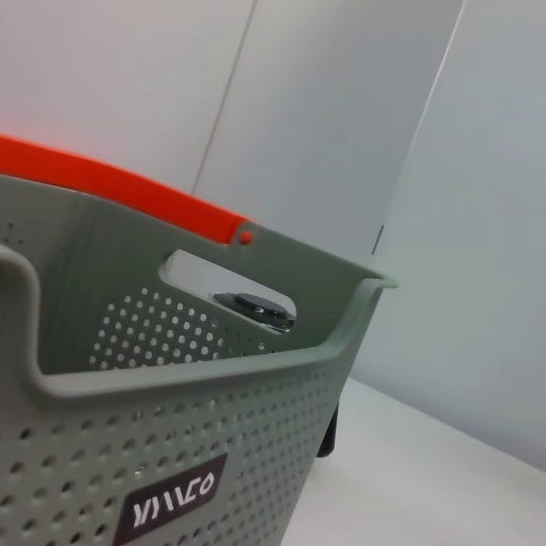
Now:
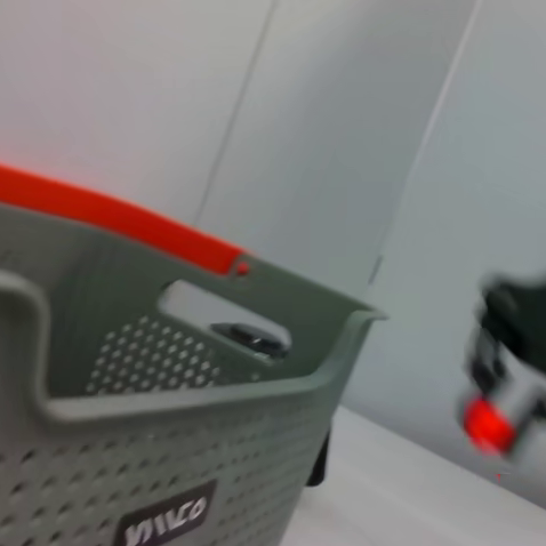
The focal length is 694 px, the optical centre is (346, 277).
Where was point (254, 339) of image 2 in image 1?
[258, 309]
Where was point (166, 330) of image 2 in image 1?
[167, 301]
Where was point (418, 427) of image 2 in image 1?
[424, 395]
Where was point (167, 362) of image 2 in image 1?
[170, 334]
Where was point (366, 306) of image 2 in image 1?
[375, 274]
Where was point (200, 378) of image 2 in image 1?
[205, 350]
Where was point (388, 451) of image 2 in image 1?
[395, 420]
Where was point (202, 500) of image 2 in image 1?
[211, 476]
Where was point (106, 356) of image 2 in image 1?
[108, 329]
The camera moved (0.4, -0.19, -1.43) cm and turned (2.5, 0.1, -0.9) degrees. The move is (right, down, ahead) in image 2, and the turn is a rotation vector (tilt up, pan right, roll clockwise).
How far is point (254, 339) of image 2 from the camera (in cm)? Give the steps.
Match in image 1: (258, 309)
Lens distortion: small
With the camera's turn undone = (258, 309) rotated by (-2.5, -0.1, 0.9) degrees = (256, 338)
Disparity in x = 256 − 254 = 2 px, too small to triangulate
Estimated depth ≈ 57.9 cm
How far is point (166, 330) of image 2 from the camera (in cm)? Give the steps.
Match in image 1: (167, 301)
Lens distortion: small
With the camera's turn undone = (167, 301) rotated by (-2.5, -0.1, 0.9) degrees = (165, 329)
Disparity in x = 165 − 166 = -1 px, too small to triangulate
Estimated depth ≈ 50.1 cm
